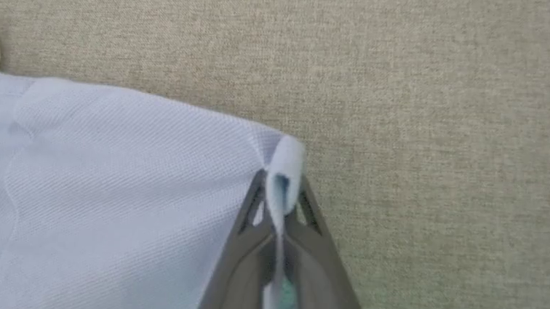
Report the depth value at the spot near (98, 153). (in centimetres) The depth is 13.5 cm.
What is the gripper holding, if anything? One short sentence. It is holding a pinched corner of a pale, whitish-blue cloth.
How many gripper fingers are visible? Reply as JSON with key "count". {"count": 2}
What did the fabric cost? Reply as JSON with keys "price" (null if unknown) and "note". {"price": null, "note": "The photo can't show what it cost."}
